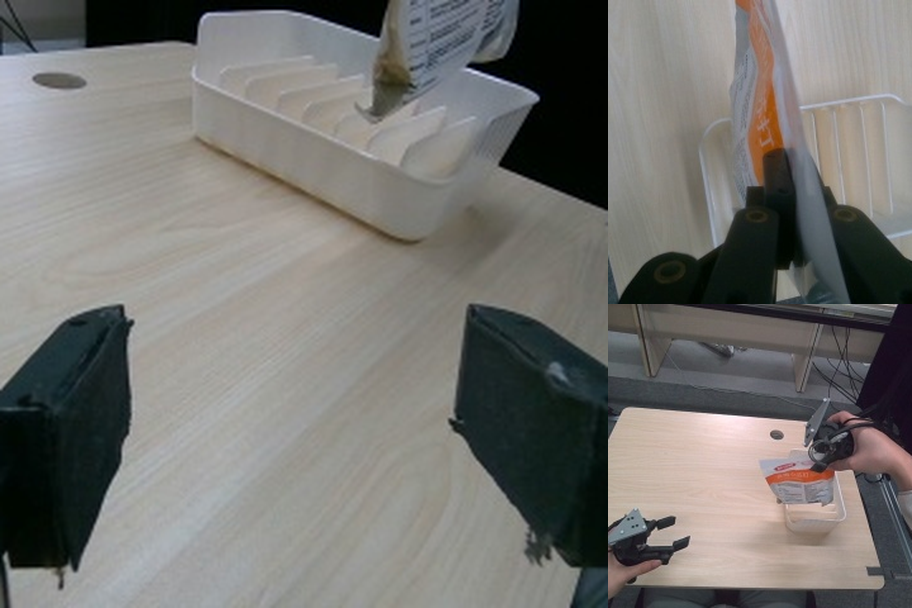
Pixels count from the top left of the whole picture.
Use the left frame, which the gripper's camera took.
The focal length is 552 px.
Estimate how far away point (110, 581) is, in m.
0.171
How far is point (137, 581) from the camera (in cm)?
17.3
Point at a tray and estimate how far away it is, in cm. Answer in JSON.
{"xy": [310, 140], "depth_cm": 37.7}
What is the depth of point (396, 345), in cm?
29.1
